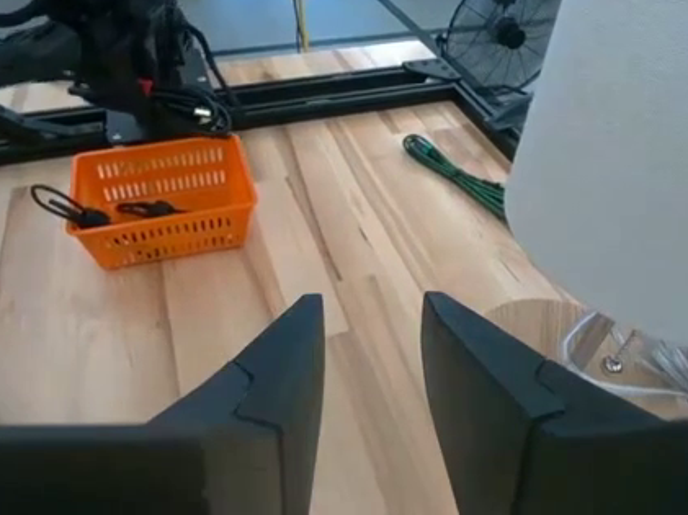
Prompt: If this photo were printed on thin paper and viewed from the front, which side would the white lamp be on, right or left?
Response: right

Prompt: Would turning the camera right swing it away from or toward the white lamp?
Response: toward

